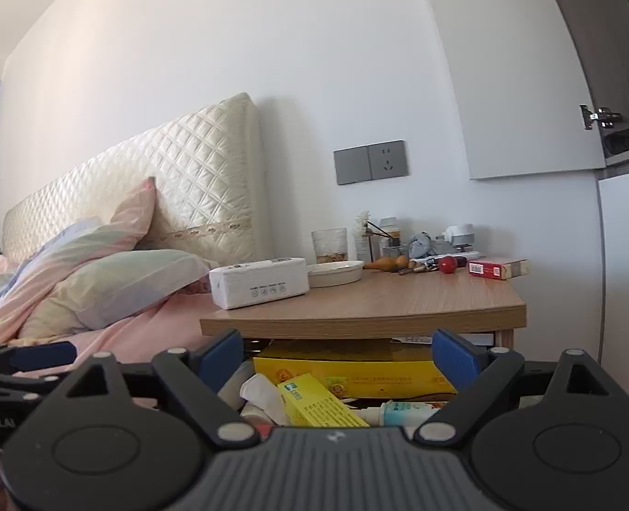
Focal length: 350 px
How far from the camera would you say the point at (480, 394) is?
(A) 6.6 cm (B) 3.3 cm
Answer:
A
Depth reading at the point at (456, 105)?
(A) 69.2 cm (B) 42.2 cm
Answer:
A
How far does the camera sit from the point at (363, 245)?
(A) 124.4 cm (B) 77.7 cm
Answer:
B
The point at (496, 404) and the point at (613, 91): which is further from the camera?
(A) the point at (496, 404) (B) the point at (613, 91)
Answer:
B
